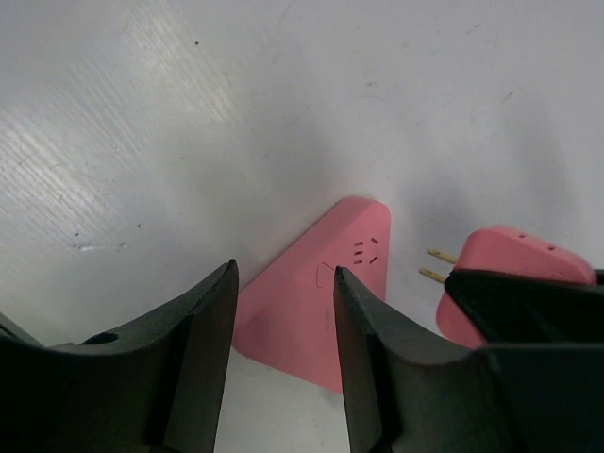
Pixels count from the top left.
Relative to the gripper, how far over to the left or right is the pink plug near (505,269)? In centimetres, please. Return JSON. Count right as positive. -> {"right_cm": 10}
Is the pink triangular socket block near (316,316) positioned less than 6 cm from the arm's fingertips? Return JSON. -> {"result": false}
